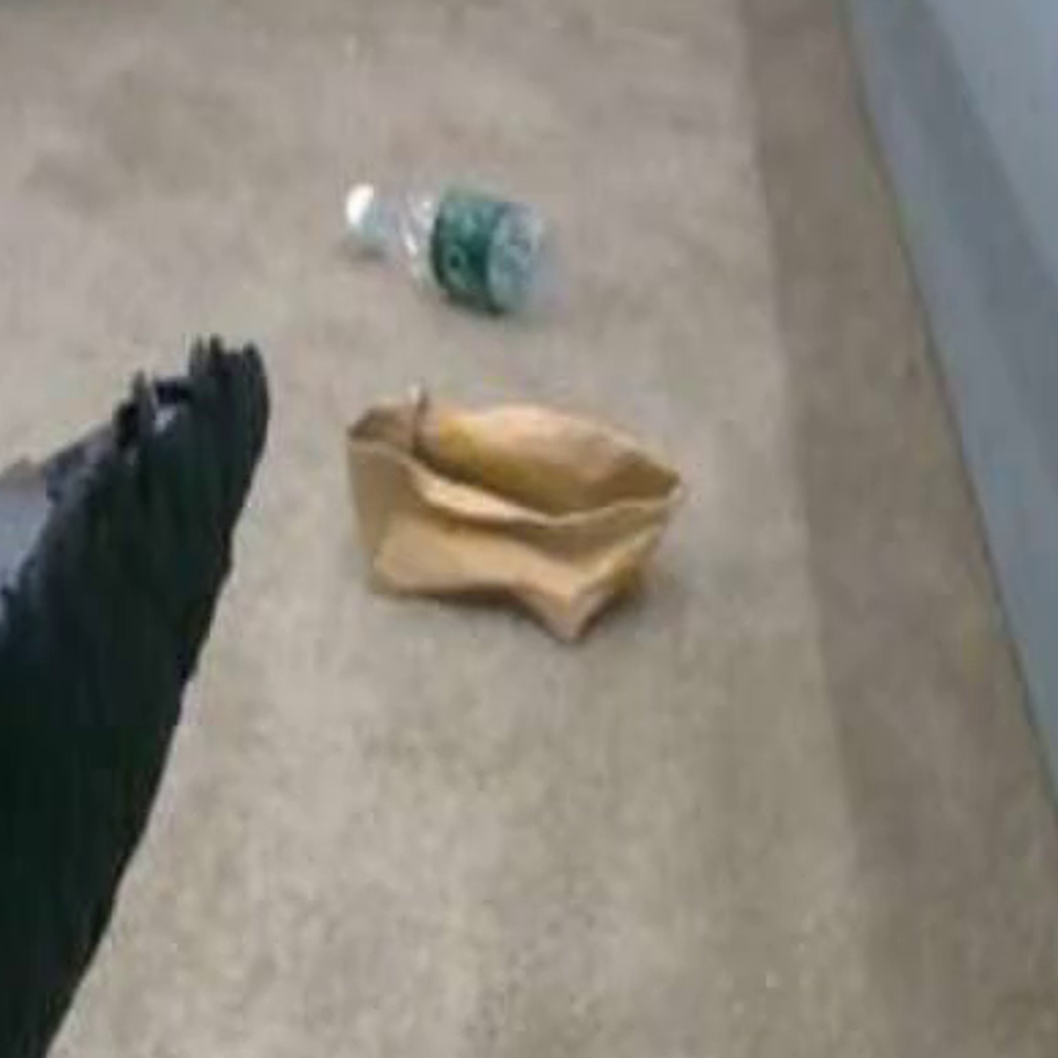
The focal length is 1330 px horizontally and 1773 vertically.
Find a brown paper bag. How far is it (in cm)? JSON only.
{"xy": [524, 503], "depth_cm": 75.9}
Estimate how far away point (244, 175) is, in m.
1.152
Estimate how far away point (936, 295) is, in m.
1.003
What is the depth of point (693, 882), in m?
0.627
